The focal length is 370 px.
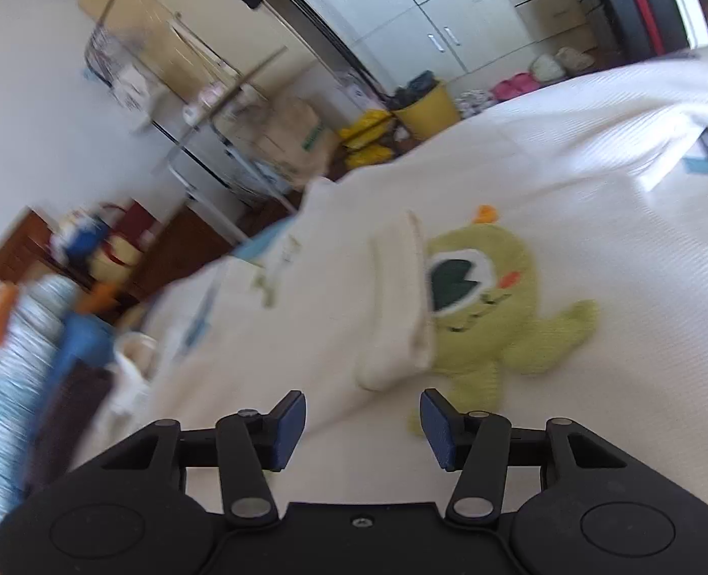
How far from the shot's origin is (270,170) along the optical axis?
5.193 feet

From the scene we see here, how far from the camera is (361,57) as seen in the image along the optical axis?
1.41 m

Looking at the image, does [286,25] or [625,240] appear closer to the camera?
[625,240]

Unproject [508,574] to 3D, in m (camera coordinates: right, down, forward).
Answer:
(0.022, 0.040, 0.038)

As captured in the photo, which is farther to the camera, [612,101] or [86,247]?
[86,247]

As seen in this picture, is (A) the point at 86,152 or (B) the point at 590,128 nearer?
(B) the point at 590,128

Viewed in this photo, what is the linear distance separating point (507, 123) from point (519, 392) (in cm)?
23.3

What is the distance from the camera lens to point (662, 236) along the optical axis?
124 millimetres

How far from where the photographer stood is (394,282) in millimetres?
225

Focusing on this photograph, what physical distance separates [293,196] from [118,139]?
97.6 cm

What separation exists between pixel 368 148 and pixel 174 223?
902 mm

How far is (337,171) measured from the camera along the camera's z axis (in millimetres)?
1683

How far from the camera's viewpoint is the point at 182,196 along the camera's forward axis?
67.54 inches

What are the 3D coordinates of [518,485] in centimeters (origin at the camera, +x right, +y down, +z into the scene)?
(5.7, 6.8, 10.8)

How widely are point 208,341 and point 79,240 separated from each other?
111.1 cm

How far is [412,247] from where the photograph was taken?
0.23 metres

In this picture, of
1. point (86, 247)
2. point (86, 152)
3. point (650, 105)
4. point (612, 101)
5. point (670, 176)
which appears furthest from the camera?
point (86, 152)

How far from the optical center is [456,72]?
4.567 feet

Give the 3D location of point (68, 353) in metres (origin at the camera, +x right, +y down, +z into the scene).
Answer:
(-0.671, 0.140, 0.685)

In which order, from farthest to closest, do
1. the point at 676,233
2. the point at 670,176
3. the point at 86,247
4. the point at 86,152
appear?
the point at 86,152 → the point at 86,247 → the point at 670,176 → the point at 676,233

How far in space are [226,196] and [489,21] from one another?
1.56 metres

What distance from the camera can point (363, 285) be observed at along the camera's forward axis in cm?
25.8

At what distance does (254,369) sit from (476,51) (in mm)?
1583
